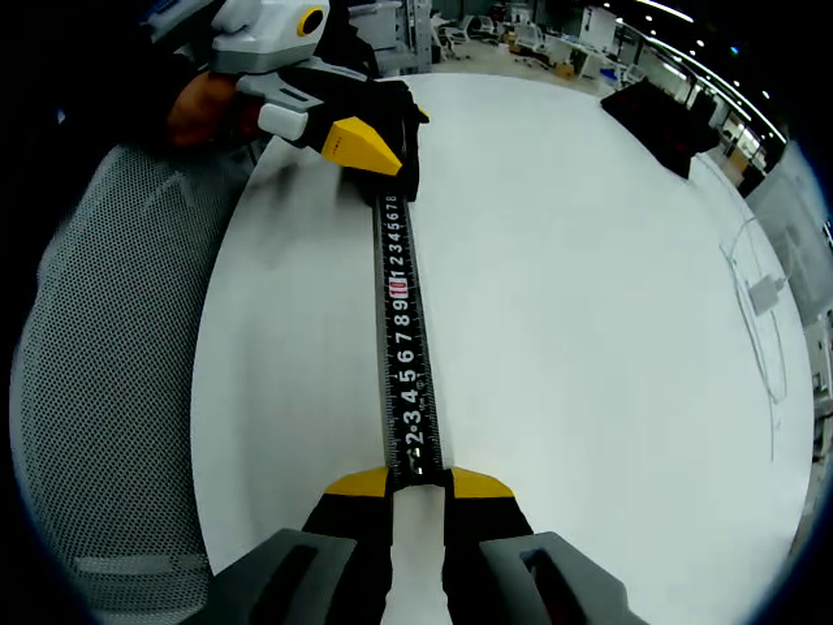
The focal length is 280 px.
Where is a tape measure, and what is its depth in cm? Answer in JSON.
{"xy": [411, 432], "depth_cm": 11.4}
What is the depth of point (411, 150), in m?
0.165
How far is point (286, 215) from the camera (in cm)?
19.7
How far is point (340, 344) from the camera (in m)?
0.153
